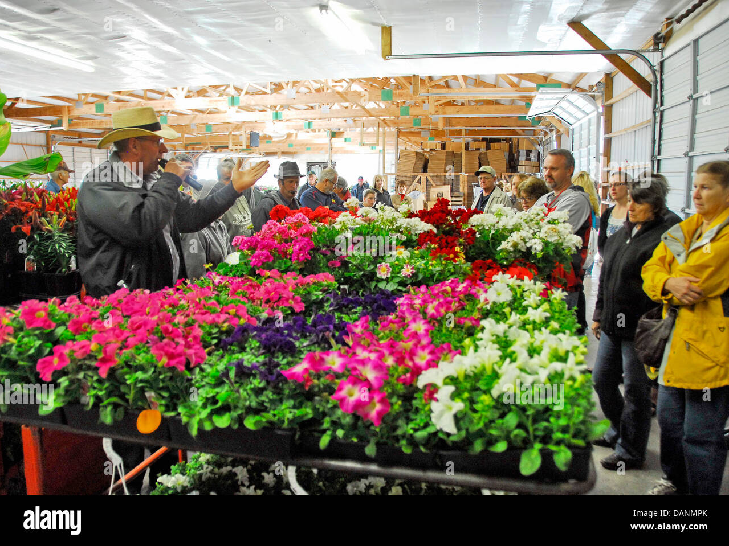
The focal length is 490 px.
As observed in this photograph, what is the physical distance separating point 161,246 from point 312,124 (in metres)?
14.9

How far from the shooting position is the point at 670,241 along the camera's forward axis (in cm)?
204

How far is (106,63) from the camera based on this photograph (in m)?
6.13

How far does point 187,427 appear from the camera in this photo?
1.25 m

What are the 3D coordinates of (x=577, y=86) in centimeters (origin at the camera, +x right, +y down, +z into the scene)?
(393, -344, 909)

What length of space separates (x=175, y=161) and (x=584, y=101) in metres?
7.38

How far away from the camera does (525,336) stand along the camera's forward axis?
4.09 feet

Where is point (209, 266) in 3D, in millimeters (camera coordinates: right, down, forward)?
(-742, -32, 2359)

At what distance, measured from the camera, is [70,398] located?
4.43 feet

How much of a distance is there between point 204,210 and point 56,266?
1.65 metres

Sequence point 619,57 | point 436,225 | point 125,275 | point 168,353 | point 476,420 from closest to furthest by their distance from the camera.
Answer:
1. point 476,420
2. point 168,353
3. point 125,275
4. point 436,225
5. point 619,57

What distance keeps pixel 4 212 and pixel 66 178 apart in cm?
340

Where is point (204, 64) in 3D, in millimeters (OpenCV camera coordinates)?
(-2003, -2616, 6168)

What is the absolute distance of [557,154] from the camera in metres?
3.31

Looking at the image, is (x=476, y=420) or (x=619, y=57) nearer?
(x=476, y=420)

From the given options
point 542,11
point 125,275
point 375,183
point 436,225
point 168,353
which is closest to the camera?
point 168,353

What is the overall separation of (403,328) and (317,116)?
13.1 m

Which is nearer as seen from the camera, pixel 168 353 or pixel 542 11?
pixel 168 353

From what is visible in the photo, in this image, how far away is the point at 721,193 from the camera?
6.21ft

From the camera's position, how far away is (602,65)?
5.98 meters

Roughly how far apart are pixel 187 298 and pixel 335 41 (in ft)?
14.6

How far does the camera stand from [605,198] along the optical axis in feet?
25.3

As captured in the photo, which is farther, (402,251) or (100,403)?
(402,251)
